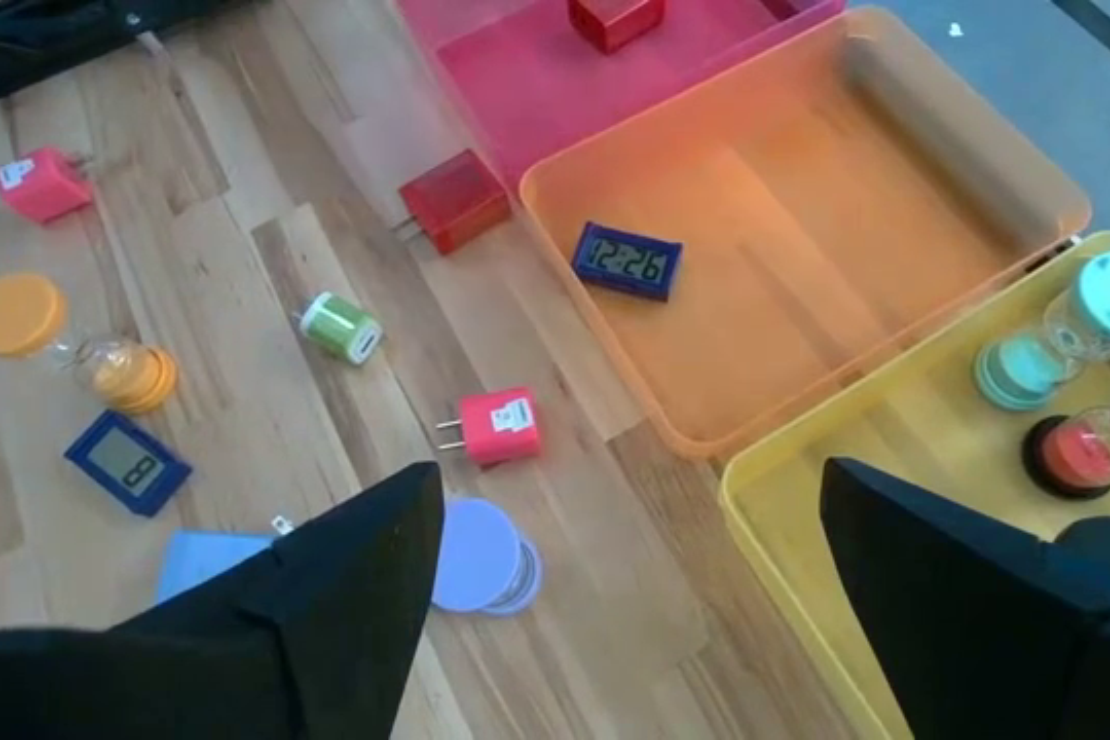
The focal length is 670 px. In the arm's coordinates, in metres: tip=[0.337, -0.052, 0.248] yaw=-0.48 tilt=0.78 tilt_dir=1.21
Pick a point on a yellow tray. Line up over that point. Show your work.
Yellow tray: pixel (792, 510)
Going straight down, the gripper lands at: (660, 604)
Gap right in the picture ≈ 0.073 m
Gap up in the picture ≈ 0.047 m
Picture right, in the arm's axes = (cos(yaw), sin(yaw)) = (cos(-0.48), sin(-0.48)) = (0.887, -0.462)
Picture up, in the arm's axes = (-sin(yaw), cos(yaw)) = (0.462, 0.887)
Move = gap right * picture right + gap up * picture up = 0.073 * (0.887, -0.462) + 0.047 * (0.462, 0.887) = (0.086, 0.008) m
New position = tip + move = (0.337, -0.052) + (0.086, 0.008) = (0.423, -0.044) m
Length of the move = sqrt(0.086^2 + 0.008^2) = 0.086 m
Lined up before the move (within 0.02 m)? 0.086 >= 0.02, so no
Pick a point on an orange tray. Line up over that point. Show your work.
Orange tray: pixel (817, 270)
Going straight down, the gripper lands at: (660, 604)
Gap right in the picture ≈ 0.106 m
Gap up in the picture ≈ 0.194 m
Picture right, in the arm's axes = (cos(yaw), sin(yaw)) = (cos(-0.48), sin(-0.48)) = (0.887, -0.462)
Picture up, in the arm's axes = (-sin(yaw), cos(yaw)) = (0.462, 0.887)
Move = gap right * picture right + gap up * picture up = 0.106 * (0.887, -0.462) + 0.194 * (0.462, 0.887) = (0.184, 0.123) m
New position = tip + move = (0.337, -0.052) + (0.184, 0.123) = (0.521, 0.071) m
Length of the move = sqrt(0.184^2 + 0.123^2) = 0.221 m
Lined up before the move (within 0.02 m)? 0.221 >= 0.02, so no
